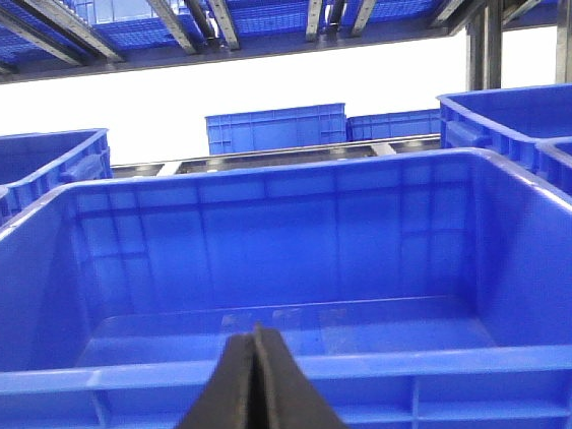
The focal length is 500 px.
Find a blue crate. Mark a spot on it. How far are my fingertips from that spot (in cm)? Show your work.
Where the fingertips would meet: pixel (257, 369), depth ≈ 11.7 cm
Blue crate: pixel (319, 124), depth ≈ 152.9 cm
Ahead = object depth − fingertip depth = 152.9 − 11.7 = 141.2 cm
Right of the fingertips ≈ 22.5 cm
Down from the fingertips ≈ -36.1 cm
Straight-line distance = √(ahead² + right² + down²) = √(141.2² + 22.5² + (-36.1)²) = 147.5 cm
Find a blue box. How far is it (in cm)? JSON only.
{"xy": [29, 163], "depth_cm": 85.3}
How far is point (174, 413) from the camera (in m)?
0.22
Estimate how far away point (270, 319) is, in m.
0.54
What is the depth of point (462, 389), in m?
0.21
